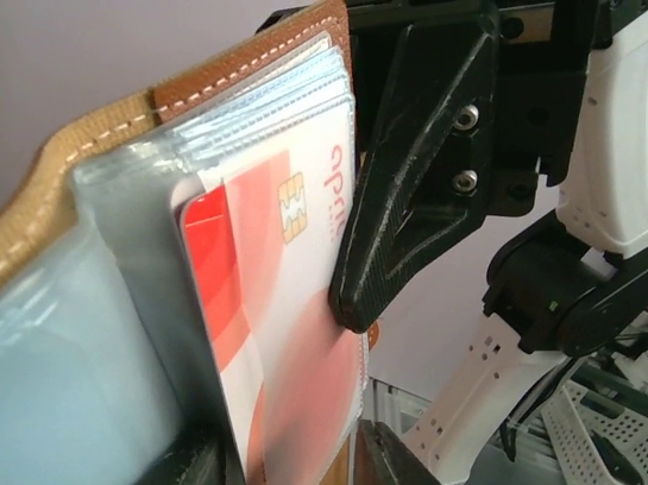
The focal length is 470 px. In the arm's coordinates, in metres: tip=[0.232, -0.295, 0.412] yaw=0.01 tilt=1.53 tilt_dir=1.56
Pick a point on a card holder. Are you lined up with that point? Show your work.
Card holder: at (41, 213)
Going straight down, the gripper lands at: (289, 446)
Offset right in the image ≈ -0.045 m
Offset up in the image ≈ -0.020 m (as if seen from straight overhead; perspective puts the point's pixel above the landing spot)
Image right, in the arm's axes = (cos(yaw), sin(yaw)) = (cos(0.01), sin(0.01)) = (1.000, 0.010)
Image up, in the arm's axes = (-sin(yaw), cos(yaw)) = (-0.010, 1.000)
Move = offset right · image right + offset up · image up = -0.045 · (1.000, 0.010) + (-0.020) · (-0.010, 1.000) = (-0.045, -0.020) m
New position = tip + move = (0.232, -0.295) + (-0.045, -0.020) = (0.187, -0.315) m
Distance to move = √((-0.045)² + (-0.020)²) = 0.049 m
Lined up (within 0.02 m)? 0.049 ≥ 0.02, so no
